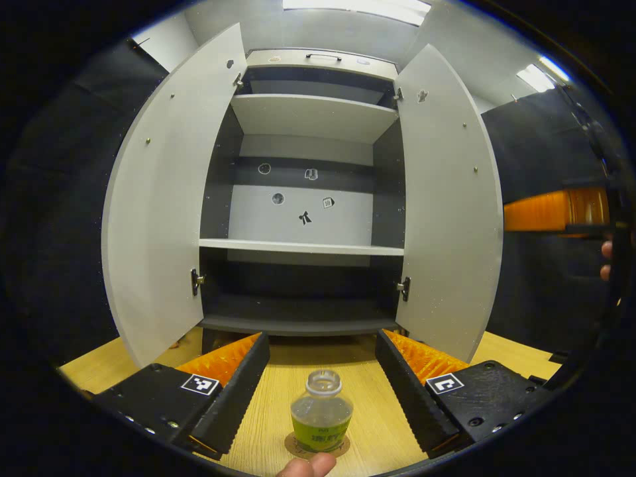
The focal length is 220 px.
**Question:** Need depth of the point at (315, 269) from the camera.
**Answer:** 0.661 m

**Question:** From the camera, how far is the point at (209, 344)?
**Answer:** 0.391 m

**Question:** The point at (192, 183) closer than the point at (375, 145)?
**Answer:** yes

**Question:** I'd like the distance from the camera to the point at (260, 391).
**Answer:** 0.301 m

**Question:** Distance of the point at (262, 157) from camera < 0.35 m?
**Answer:** no

**Question:** Tell me how far into the scene the point at (334, 324) sits, measured from the camera.
**Answer:** 0.441 m

**Question:** If you stretched a string from the point at (260, 391) straight to the point at (375, 145), how long would it be?
**Answer:** 0.868 m

